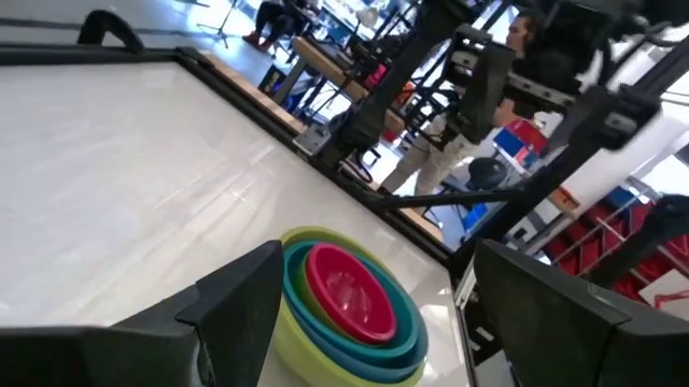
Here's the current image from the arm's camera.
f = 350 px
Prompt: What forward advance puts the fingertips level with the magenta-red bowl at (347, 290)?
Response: It's 20.4 centimeters.

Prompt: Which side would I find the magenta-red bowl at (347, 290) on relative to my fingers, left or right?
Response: Easy: left.

